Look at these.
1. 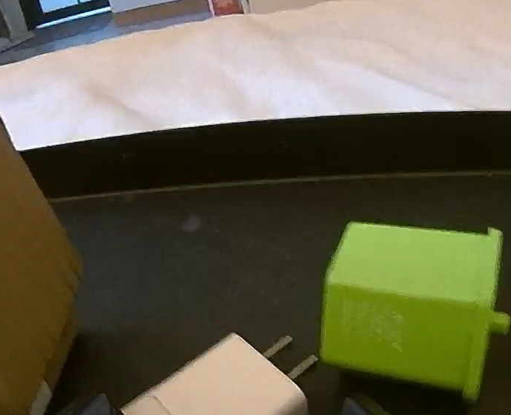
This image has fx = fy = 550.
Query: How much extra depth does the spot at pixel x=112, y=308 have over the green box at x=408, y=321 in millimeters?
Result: 74mm.
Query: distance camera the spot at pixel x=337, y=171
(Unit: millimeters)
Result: 269mm.
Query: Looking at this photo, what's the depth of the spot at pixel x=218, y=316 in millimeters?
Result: 207mm.
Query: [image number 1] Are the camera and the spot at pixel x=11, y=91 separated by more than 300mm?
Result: Yes.
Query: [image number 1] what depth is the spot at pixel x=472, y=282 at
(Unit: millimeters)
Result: 141mm.
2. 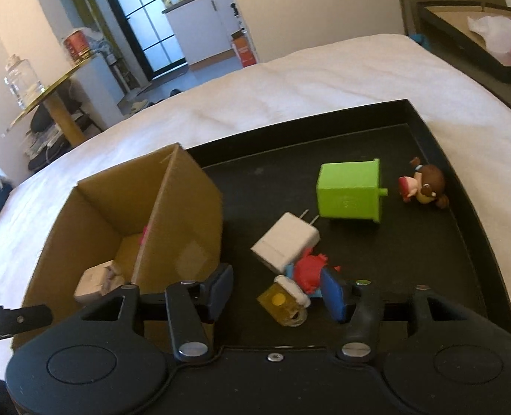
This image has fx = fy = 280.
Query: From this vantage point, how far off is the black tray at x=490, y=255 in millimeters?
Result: 138mm.
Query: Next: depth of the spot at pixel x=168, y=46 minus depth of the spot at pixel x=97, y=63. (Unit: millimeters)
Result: 421mm.
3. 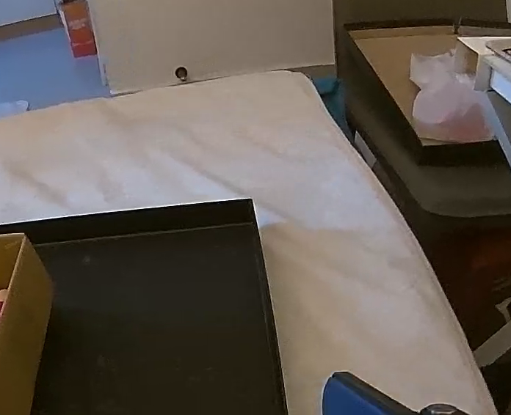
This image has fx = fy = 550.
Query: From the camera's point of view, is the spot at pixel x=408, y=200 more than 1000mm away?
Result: No.
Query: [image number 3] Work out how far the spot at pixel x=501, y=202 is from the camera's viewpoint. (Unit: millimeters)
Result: 683mm.
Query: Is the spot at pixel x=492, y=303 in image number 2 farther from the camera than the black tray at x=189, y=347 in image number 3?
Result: No.
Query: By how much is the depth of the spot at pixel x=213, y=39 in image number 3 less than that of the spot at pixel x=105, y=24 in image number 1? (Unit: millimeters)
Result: 973mm.
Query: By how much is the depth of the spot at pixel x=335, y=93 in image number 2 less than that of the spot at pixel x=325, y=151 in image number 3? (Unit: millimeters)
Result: 338mm.
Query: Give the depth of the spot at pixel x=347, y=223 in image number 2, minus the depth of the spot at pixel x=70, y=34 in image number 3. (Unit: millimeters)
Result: -2041mm.
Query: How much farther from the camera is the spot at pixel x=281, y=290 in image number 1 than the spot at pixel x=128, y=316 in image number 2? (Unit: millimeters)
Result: 144mm.
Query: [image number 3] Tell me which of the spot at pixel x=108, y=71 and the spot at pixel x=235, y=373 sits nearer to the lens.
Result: The spot at pixel x=235, y=373.
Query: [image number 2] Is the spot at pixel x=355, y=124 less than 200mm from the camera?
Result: No.
